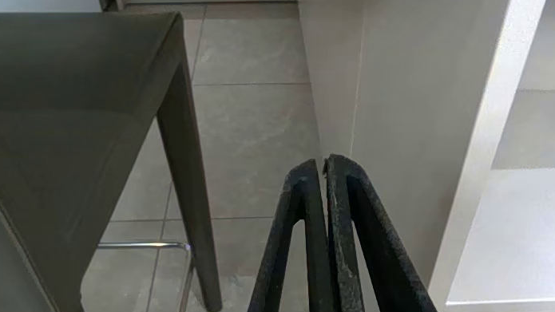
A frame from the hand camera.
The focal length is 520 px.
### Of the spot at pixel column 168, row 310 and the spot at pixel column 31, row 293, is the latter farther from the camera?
No

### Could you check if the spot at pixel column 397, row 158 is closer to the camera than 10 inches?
No

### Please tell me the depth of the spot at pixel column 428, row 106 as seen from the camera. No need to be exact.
About 15 inches

